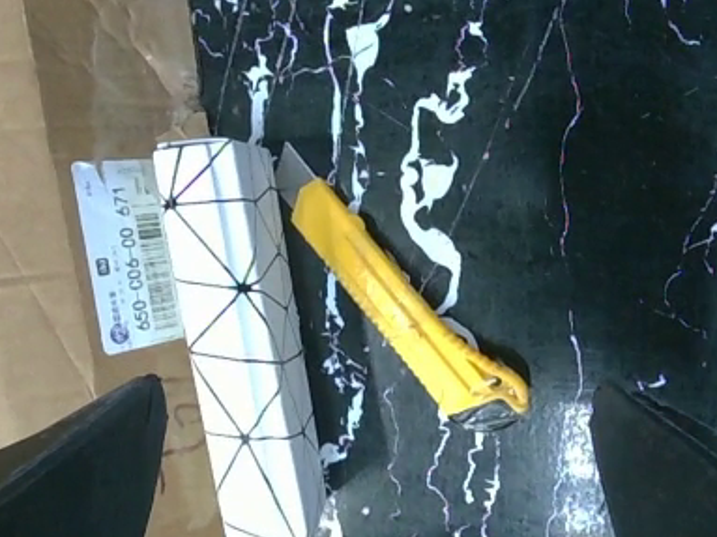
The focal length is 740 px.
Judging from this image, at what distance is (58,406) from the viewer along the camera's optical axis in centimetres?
27.9

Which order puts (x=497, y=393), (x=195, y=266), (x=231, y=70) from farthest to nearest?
(x=231, y=70) → (x=497, y=393) → (x=195, y=266)

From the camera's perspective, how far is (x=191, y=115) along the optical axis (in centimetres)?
31.9

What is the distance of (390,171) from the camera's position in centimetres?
30.4

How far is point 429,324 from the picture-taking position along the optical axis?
0.29m

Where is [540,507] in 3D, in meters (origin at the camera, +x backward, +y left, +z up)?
(-0.302, -0.077, -0.101)

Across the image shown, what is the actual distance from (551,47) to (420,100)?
0.05 m

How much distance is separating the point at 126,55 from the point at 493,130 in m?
0.15

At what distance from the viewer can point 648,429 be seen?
11.3 centimetres

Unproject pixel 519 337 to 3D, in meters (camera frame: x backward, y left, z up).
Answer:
(-0.297, -0.066, -0.028)

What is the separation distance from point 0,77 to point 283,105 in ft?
0.35

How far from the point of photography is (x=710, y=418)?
0.913ft

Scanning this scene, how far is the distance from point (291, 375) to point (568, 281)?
11.6 cm

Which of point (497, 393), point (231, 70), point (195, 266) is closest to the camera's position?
point (195, 266)

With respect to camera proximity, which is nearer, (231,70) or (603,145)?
(603,145)

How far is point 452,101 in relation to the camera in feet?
0.96

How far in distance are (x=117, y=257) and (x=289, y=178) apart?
0.08m

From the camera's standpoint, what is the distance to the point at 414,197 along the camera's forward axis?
303mm

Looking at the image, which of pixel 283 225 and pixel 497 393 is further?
pixel 283 225

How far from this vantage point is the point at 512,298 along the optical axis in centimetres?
29.6

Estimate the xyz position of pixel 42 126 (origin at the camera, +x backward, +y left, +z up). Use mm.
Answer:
(-279, 118, 53)

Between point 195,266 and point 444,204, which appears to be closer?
point 195,266
